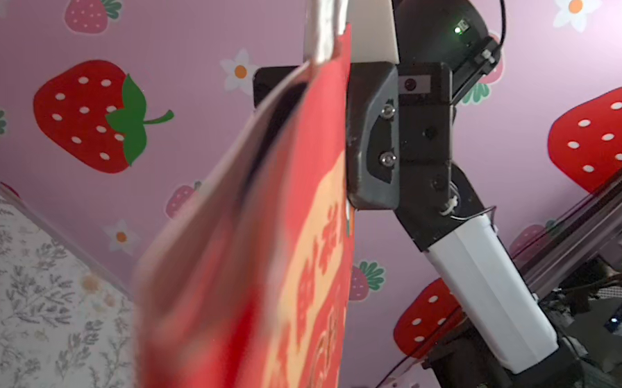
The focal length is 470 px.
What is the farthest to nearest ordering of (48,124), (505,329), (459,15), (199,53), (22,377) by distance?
(48,124), (199,53), (22,377), (505,329), (459,15)

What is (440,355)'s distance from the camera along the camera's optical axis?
1.633 ft

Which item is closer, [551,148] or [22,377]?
[22,377]

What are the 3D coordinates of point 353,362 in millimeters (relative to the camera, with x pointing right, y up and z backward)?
(67, -251, -796)

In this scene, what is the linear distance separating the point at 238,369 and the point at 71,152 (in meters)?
0.751

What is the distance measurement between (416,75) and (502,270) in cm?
19.8

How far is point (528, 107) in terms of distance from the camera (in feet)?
2.075

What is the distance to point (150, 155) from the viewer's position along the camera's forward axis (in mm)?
710

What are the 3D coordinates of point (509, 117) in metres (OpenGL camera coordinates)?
(0.270, 0.101, -0.639)

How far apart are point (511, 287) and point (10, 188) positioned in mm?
753

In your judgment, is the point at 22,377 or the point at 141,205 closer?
the point at 22,377

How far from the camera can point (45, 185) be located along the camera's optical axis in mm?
747

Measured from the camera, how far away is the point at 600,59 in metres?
0.604

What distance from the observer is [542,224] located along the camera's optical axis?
2.275 feet

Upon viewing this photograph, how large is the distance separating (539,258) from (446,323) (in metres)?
0.165

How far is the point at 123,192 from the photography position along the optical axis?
73.7 cm

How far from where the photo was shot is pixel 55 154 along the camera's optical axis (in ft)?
2.384
